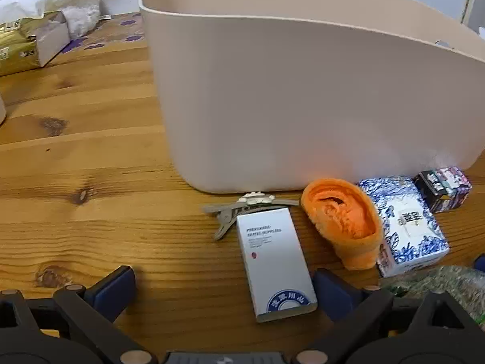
[request] If this photo were rotated 180 degrees, would the orange sock at pixel (345, 218) end up left of centre?
[reply] yes
[request] If you trim the photo inward from its right edge, which gets cut off first, the hair clip or the orange sock at pixel (345, 218)?
[reply] the orange sock
[request] For someone facing the lens head-on, which arm, left or right, could reach the blue-and-white pack without crossing their body?
[reply] left
